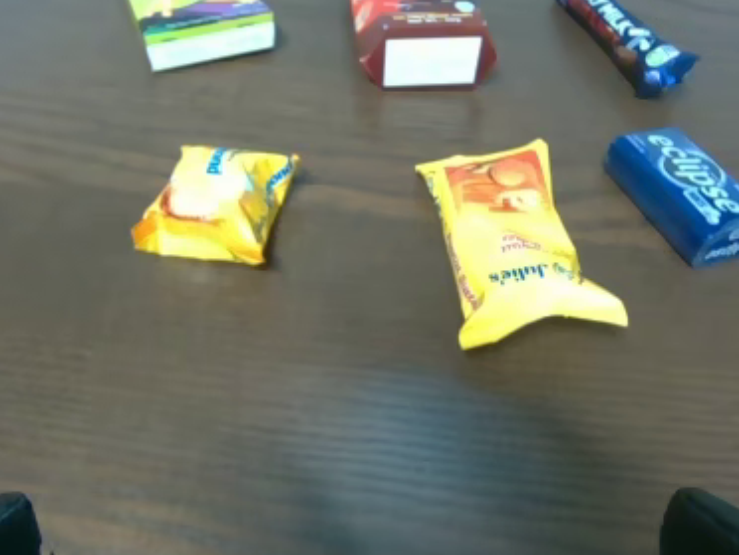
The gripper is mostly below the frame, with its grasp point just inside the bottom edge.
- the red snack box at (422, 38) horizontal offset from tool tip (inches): right: 1.7
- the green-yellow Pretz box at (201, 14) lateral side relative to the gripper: left
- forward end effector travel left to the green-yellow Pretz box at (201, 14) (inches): 13.6
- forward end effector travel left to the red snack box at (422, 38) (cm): 31.7
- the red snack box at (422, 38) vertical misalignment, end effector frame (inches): up: 2.3
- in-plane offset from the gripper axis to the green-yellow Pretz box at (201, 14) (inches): left: 3.3, then up: 2.8
